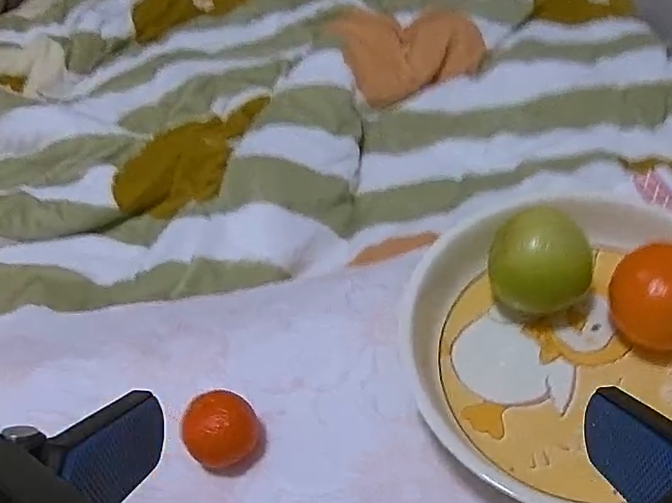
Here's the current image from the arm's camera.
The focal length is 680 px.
Which side edge of the image, right or left, would the green fruit at (542, 260) reach first if pushed sideways along the shortest route out?
Answer: right
If a pan meant to centre the duck-printed plate at (506, 390) went the right way but far too far, which edge of the view would the duck-printed plate at (506, 390) drift toward, left or right?
Answer: left
